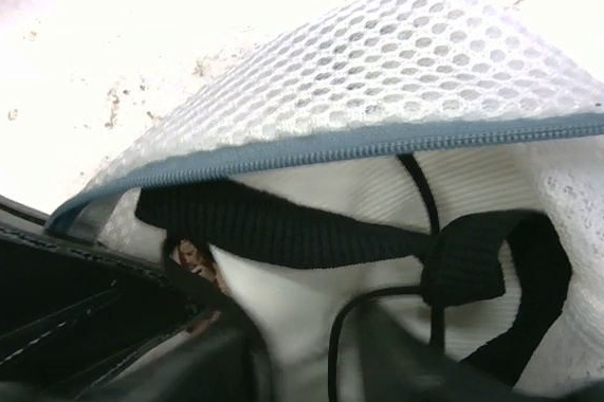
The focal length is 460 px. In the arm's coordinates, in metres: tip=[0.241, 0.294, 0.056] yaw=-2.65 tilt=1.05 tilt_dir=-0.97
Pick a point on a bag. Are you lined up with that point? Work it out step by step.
Bag: at (542, 162)
Where the gripper would land if it went straight down: (306, 308)
Error right in the image ≈ 0.071 m
Error up in the image ≈ 0.039 m
Image right, in the arm's axes = (cos(yaw), sin(yaw)) = (cos(-2.65), sin(-2.65)) = (-0.882, -0.472)
Image up, in the arm's axes = (-sin(yaw), cos(yaw)) = (0.472, -0.882)
Move = error right · image right + error up · image up = 0.071 · (-0.882, -0.472) + 0.039 · (0.472, -0.882) = (-0.044, -0.068) m
Target = tip + move = (0.241, 0.294) + (-0.044, -0.068) = (0.197, 0.226) m
Length of the move = √((-0.044)² + (-0.068)²) = 0.081 m
Lined up (within 0.02 m)? 0.081 ≥ 0.02, so no
